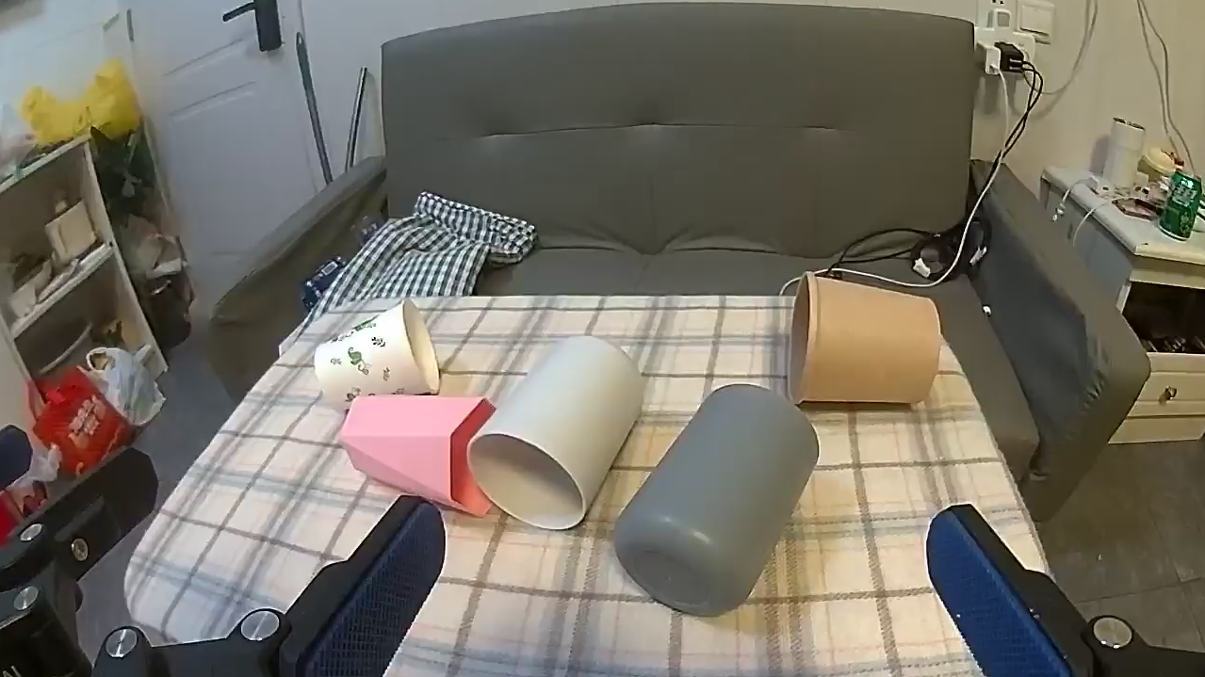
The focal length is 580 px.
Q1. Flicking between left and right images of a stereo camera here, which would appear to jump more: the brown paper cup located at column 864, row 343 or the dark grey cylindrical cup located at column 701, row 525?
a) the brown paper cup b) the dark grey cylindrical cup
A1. b)

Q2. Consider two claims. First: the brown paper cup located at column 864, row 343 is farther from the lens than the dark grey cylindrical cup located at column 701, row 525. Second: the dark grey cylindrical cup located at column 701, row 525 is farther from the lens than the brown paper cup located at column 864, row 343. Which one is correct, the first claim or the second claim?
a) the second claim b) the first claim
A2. b)

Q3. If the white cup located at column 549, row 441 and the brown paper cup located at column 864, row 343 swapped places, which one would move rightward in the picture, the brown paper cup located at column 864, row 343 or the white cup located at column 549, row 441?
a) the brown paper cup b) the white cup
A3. b)

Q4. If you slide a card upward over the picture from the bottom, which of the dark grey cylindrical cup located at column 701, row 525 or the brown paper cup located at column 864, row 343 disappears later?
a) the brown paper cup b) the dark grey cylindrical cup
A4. a)

